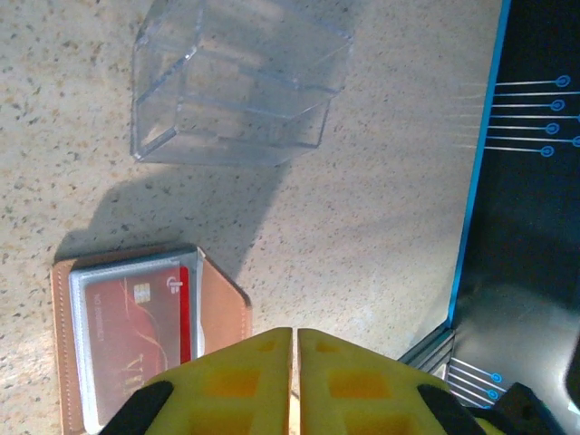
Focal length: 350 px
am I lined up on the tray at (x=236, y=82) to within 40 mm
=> No
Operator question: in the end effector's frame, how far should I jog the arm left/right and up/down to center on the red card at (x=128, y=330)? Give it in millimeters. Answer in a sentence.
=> Go 94 mm to the left and 73 mm down.
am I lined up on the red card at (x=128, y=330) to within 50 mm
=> No
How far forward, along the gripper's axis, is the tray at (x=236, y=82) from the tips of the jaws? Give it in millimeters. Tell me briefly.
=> About 177 mm.
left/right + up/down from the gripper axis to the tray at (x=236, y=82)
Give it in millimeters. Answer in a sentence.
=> To center the tray at (x=236, y=82) on the tool axis, the gripper moves 40 mm to the left and 47 mm up.
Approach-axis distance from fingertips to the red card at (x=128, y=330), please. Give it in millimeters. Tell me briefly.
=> Estimated 77 mm.
